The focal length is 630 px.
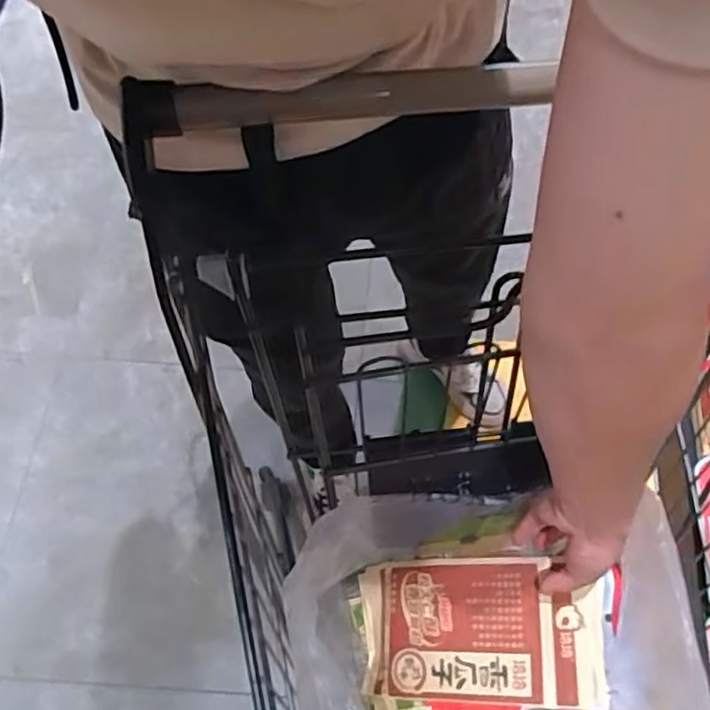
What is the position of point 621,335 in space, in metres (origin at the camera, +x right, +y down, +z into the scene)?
(0.114, -0.007, 0.265)

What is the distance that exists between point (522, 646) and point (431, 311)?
57.8cm

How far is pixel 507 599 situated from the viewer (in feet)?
1.82

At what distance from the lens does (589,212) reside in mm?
217

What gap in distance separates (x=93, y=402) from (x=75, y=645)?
1.540ft

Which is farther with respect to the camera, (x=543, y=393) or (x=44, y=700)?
(x=44, y=700)

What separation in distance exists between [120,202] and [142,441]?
60.7 centimetres

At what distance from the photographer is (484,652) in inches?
21.32

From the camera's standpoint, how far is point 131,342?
1.33 metres

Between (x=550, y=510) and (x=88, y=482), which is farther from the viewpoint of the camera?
(x=88, y=482)

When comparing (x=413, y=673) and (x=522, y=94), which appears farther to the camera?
(x=413, y=673)

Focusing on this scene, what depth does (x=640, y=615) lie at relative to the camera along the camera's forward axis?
557 millimetres

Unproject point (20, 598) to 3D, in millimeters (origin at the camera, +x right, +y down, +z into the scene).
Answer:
(-595, 441, 1131)

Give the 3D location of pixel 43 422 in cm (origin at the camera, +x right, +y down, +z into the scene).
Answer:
(-62.6, 14.6, 131.6)

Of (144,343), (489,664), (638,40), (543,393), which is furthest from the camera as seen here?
(144,343)

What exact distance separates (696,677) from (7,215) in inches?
63.06

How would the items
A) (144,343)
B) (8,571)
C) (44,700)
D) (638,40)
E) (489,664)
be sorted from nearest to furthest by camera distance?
(638,40)
(489,664)
(44,700)
(8,571)
(144,343)

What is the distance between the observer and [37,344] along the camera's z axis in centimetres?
139.9

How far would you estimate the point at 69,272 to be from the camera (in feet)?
4.84

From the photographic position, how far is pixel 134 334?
1339mm

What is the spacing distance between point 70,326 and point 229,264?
3.753 ft

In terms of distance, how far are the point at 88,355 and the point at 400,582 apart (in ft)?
3.31

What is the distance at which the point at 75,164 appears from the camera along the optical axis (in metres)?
1.58
